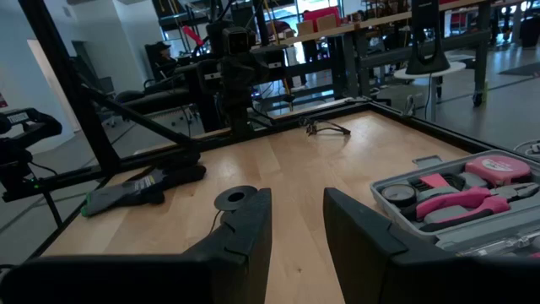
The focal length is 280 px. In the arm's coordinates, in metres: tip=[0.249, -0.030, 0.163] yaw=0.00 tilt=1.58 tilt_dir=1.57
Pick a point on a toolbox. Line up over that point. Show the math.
Toolbox: pixel (499, 232)
Spot straight below the gripper: below the picture
Error right in the picture ≈ 0.182 m
Error up in the picture ≈ 0.127 m
Picture right, in the arm's axes = (cos(yaw), sin(yaw)) = (cos(0.00), sin(0.00)) = (1.000, 0.000)
Picture up, in the arm's axes = (-sin(yaw), cos(yaw)) = (0.000, 1.000)
Move = error right × picture right + error up × picture up = 0.182 × (1.000, 0.000) + 0.127 × (0.000, 1.000) = (0.182, 0.127) m
New position = tip + move = (0.249, -0.030) + (0.182, 0.127) = (0.431, 0.097) m
Distance to move = √(0.182² + 0.127²) = 0.222 m
Lined up already (within 0.02 m)? 0.222 ≥ 0.02, so no
